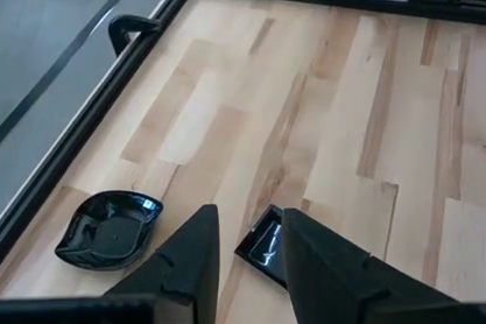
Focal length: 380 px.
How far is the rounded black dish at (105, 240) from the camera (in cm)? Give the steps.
Real size ≈ 8.5 cm
Opposite edges: (89, 269), (131, 191)
Size in pixels = √((131 - 89)² + (269 - 191)²) = 89 px
Distance = focal length × real size / size in pixels = 380 × 8.5 / 89 = 36.3 cm
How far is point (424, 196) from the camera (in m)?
0.375
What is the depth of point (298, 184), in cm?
40.1
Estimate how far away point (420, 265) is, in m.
0.339
